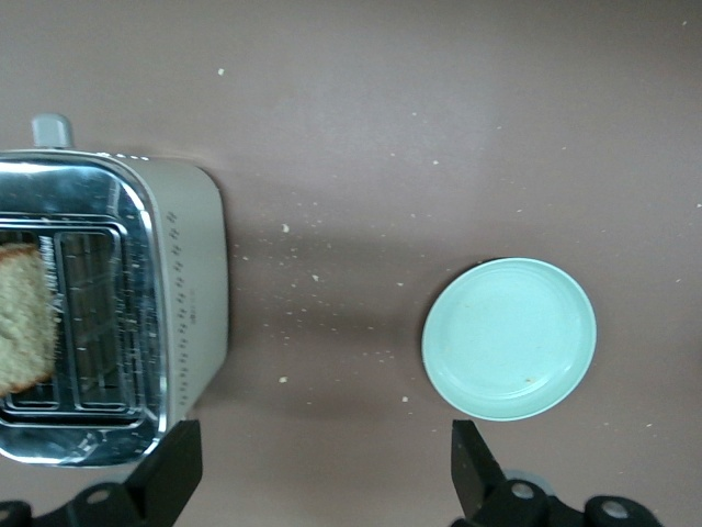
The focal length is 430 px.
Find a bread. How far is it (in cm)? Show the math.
Location: (27, 326)
Opposite edges: (27, 244), (27, 388)
Apparent size = 388 - 244 = 144 px
Real size ~ 10.9 cm
Distance from the camera = focal length * real size / apparent size = 430 * 10.9 / 144 = 32.5 cm
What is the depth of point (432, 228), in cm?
48.4
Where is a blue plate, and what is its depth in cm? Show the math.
Location: (510, 335)
Opposite edges: (422, 339), (595, 339)
Apparent size = 595 - 422 = 173 px
Real size ~ 20.2 cm
Distance from the camera = focal length * real size / apparent size = 430 * 20.2 / 173 = 50.2 cm
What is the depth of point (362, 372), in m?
0.519
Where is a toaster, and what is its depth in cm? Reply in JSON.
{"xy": [125, 227], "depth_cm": 29.7}
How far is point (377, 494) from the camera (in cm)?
55.6
